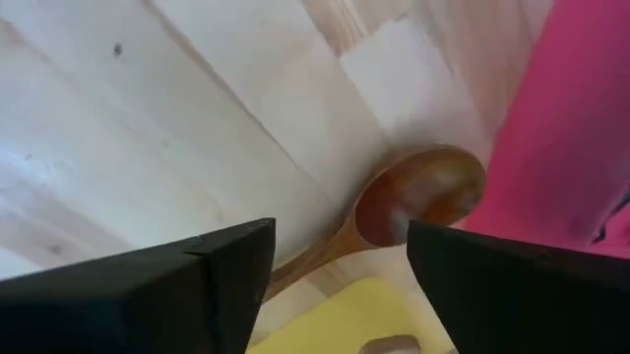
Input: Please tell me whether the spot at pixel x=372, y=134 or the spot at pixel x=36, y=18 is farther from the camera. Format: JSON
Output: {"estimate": "spot at pixel x=372, y=134"}
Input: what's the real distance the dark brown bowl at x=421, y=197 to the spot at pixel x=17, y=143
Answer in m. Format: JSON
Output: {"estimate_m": 0.177}
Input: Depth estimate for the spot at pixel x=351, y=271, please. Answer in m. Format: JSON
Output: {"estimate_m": 0.200}
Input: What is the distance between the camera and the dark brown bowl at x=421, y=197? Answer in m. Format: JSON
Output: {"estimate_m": 0.154}
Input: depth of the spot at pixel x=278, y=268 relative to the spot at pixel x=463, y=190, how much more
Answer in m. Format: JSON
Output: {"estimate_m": 0.029}
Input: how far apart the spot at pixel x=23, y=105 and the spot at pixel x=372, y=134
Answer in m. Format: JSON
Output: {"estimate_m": 0.146}
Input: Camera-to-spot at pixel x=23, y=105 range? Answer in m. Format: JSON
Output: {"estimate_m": 0.124}
